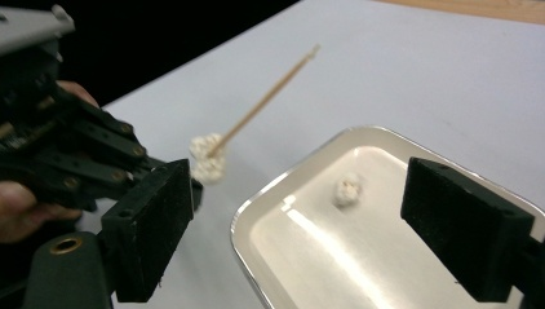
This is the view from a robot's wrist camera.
Q1. i need the depth for the surface at (306, 27)
Round it.
A1. 0.45 meters

Q2. Estimate the extra distance from the camera to the surface at (379, 113) compared with the surface at (113, 255). Round it.
A2. 0.20 meters

Q3. distance camera the surface at (34, 292)
Round it.
A3. 0.05 meters

Q4. From this vantage point, how far off is the surface at (460, 80)? Round it.
A4. 0.27 meters

Q5. What's the distance to the surface at (297, 283) from the camera position? Round it.
A5. 0.18 meters

Q6. For this image, determine the depth of the surface at (127, 292). Round it.
A6. 0.07 meters

